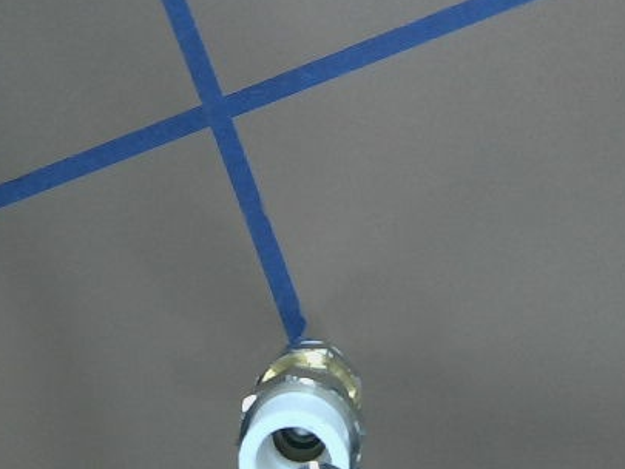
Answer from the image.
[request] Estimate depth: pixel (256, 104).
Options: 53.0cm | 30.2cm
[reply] 30.2cm
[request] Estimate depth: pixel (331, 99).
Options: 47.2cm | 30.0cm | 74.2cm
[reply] 30.0cm
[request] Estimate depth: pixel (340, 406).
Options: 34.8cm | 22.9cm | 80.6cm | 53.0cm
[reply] 22.9cm
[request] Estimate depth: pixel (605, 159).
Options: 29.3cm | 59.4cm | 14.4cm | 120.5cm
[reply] 29.3cm
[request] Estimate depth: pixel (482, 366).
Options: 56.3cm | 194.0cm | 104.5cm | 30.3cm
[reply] 30.3cm
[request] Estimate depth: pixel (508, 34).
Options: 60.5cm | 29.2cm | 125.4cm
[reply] 29.2cm
